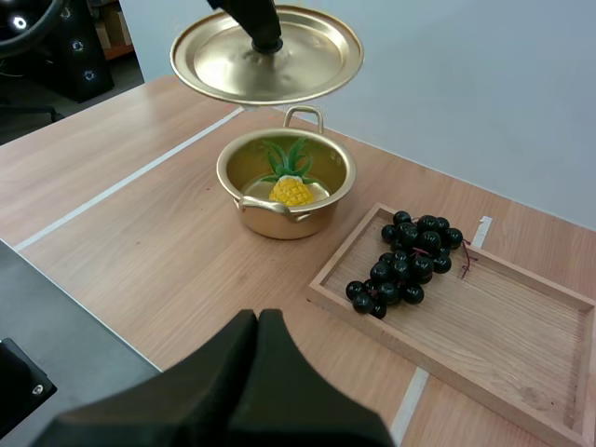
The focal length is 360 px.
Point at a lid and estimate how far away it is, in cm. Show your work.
Position in the image: (216, 60)
Edges: (173, 67), (362, 45)
Apparent size = sqrt((362 - 173)**2 + (67 - 45)**2) = 190 px
Real size ~ 16.7 cm
Distance = focal length * real size / apparent size = 360 * 16.7 / 190 = 31.6 cm
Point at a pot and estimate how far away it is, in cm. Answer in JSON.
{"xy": [243, 163], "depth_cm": 46.8}
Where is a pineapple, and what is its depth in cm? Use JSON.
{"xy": [291, 191], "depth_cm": 42.2}
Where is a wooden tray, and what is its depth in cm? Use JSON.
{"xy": [506, 335], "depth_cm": 35.5}
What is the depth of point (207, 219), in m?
0.461
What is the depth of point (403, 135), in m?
0.550
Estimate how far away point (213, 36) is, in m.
0.331
